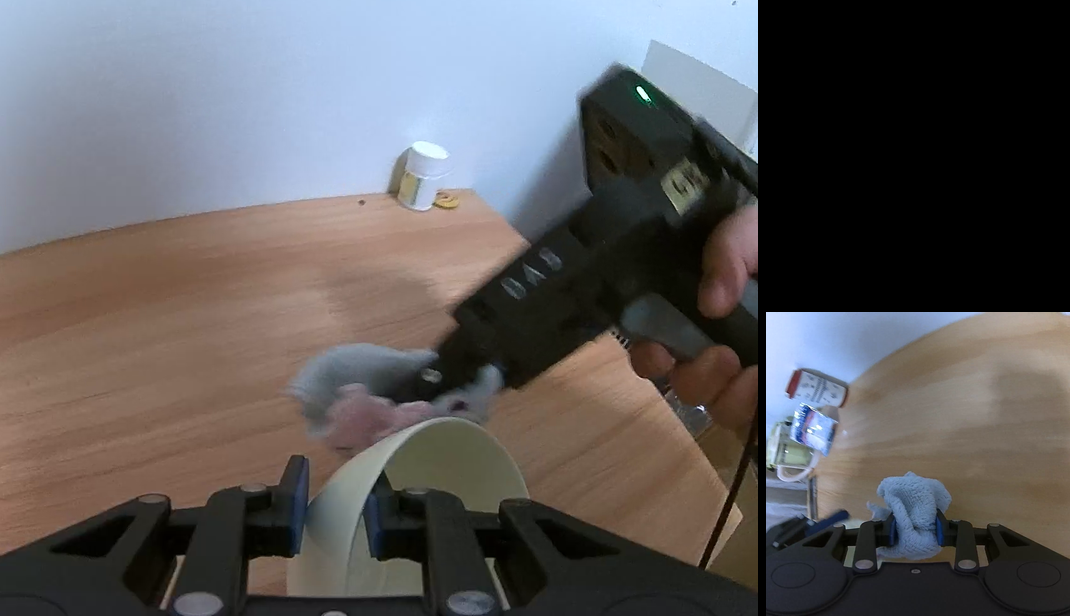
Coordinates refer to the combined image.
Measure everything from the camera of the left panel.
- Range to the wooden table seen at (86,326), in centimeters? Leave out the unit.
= 29.0
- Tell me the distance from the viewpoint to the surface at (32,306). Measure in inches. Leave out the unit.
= 11.4
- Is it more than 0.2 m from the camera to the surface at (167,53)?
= Yes
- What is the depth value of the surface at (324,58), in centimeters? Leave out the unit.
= 36.7
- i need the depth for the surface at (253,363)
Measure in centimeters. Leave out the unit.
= 30.6
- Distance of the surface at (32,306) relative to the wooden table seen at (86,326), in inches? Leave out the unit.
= 2.3
